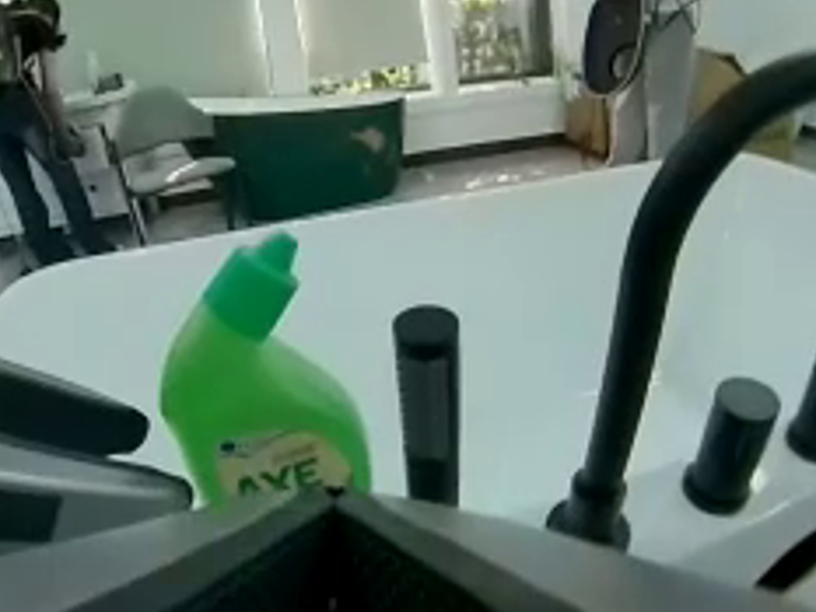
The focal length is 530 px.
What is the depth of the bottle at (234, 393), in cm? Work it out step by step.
Actual span: about 6.7 cm
Endpoints: (162, 420), (317, 363)
Apparent span = sqrt((317 - 162)^2 + (420 - 363)^2) = 165 px
Depth = focal length * actual span / apparent span = 530 * 6.7 / 165 = 21.5 cm
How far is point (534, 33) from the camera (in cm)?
329.7
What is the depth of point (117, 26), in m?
2.888
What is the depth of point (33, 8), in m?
1.867
